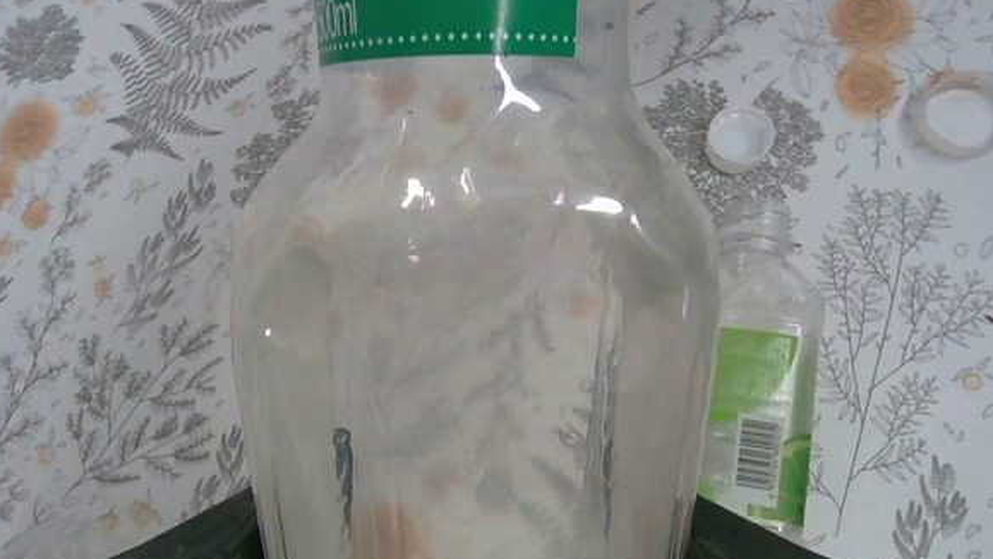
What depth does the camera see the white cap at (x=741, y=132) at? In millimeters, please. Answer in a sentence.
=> The camera is separated from the white cap at (x=741, y=132) by 335 millimeters.
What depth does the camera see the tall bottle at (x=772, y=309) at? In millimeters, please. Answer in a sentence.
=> The camera is separated from the tall bottle at (x=772, y=309) by 266 millimeters.
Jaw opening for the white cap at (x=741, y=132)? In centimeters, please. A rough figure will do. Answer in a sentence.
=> The white cap at (x=741, y=132) is approximately 3 centimeters in width.
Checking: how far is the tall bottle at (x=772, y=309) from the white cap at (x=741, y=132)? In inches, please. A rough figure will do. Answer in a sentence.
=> The Euclidean distance from the tall bottle at (x=772, y=309) to the white cap at (x=741, y=132) measures 5 inches.
